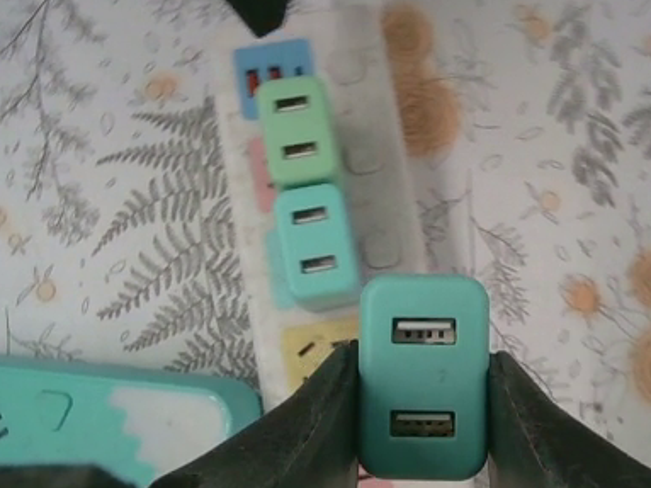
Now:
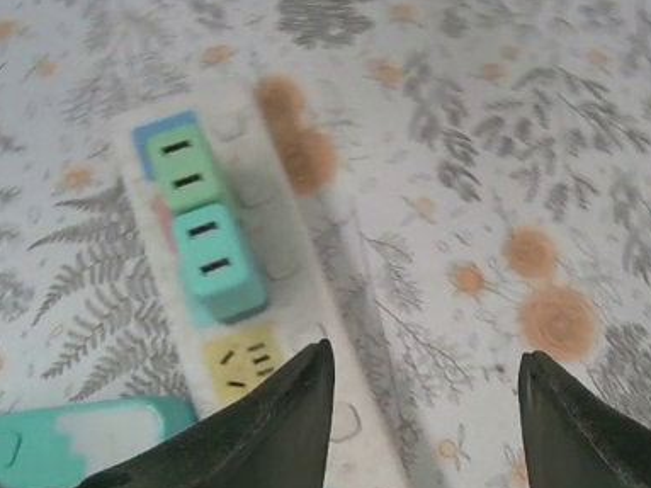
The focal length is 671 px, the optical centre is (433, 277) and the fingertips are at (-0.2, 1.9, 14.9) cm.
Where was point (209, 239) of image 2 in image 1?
[317, 230]
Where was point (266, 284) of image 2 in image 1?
[363, 275]
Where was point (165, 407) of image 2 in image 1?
[232, 400]
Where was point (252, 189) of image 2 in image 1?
[363, 153]
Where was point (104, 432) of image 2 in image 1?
[162, 417]
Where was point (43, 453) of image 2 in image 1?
[94, 425]
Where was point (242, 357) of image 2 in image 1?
[322, 352]
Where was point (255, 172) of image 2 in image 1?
[370, 132]
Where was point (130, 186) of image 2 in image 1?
[222, 120]
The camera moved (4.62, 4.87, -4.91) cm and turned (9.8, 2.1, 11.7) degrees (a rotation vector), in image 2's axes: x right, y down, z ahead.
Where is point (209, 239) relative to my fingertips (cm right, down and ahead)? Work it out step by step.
Same point in image 1: (317, 230)
Lens distortion: small
Without the rotation = (317, 230) rotated by (-9.8, -2.1, -11.7) degrees = (295, 372)
Parallax in y = 372 - 239 = 133 px
Pixels from centre = 372 - 277 = 95 px
Depth = (focal length * move down - pixels from centre * move ahead) / parallax = (671 * 4.87 - 95 * (-4.91)) / 133 = (3267.77 - (-466.45)) / 133 = 3734.22 / 133 = 28.1 cm
Right of the camera = (x - centre x) * depth / focal length = (209 - 433) * 28.1 / 671 = -9.4 cm
Down from the camera = (y - centre y) * depth / focal length = (239 - 277) * 28.1 / 671 = -1.6 cm
From the fingertips = (right, down, depth) - fingertips = (-9.4, -1.6, 28.1) - (-0.2, 1.9, 14.9) = (-9.2, -3.5, 13.2) cm
Would closing now pinch that exact spot? no
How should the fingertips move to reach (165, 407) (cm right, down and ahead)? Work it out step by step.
Same point in image 1: (232, 400)
Lens distortion: small
Without the rotation = (232, 400) rotated by (-9.8, -2.1, -11.7) degrees = (237, 569)
Parallax in y = 569 - 407 = 162 px
Pixels from centre = 569 - 277 = 292 px
Depth = (focal length * move down - pixels from centre * move ahead) / parallax = (671 * 4.87 - 292 * (-4.91)) / 162 = (3267.77 - (-1433.72)) / 162 = 4701.49 / 162 = 29.0 cm
Right of the camera = (x - centre x) * depth / focal length = (165 - 433) * 29.0 / 671 = -11.6 cm
Down from the camera = (y - centre y) * depth / focal length = (407 - 277) * 29.0 / 671 = 5.6 cm
From the fingertips = (right, down, depth) - fingertips = (-11.6, 5.6, 29.0) - (-0.2, 1.9, 14.9) = (-11.4, 3.7, 14.1) cm
Would closing now pinch that exact spot? no
